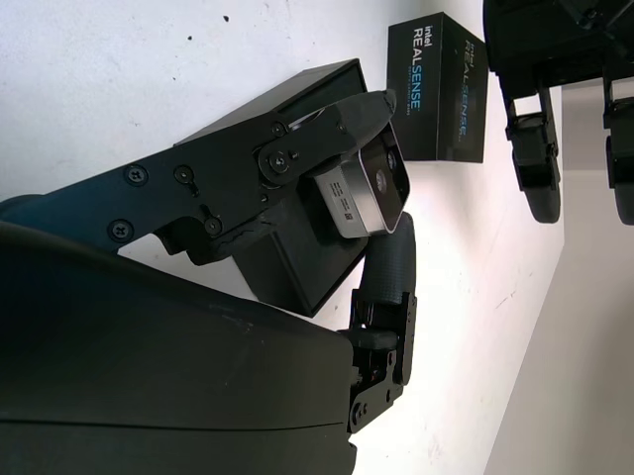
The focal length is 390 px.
> Give me the range from the camera to the surface at (455,396).
(A) 42.3 centimetres
(B) 89.2 centimetres
A
> Give me the range from the camera to the surface at (310,277).
(A) 8.9 centimetres
(B) 17.1 centimetres
B
> Give me the range from the camera to the surface at (293,35).
(A) 20.4 centimetres
(B) 12.0 centimetres
A
> Give me the range from the camera to the surface at (513,392).
(A) 61.1 centimetres
(B) 41.6 centimetres
A
> Give me the range from the camera to the surface at (533,308).
(A) 17.2 centimetres
(B) 125.5 centimetres
(C) 33.4 centimetres
(D) 64.8 centimetres
D
> Give me the range from the camera to the surface at (4,141).
(A) 12.0 centimetres
(B) 48.3 centimetres
(C) 24.1 centimetres
(D) 96.9 centimetres
A
> How far does the surface at (427,211) lie from the point of view of this shot?
(A) 33.3 centimetres
(B) 20.9 centimetres
A
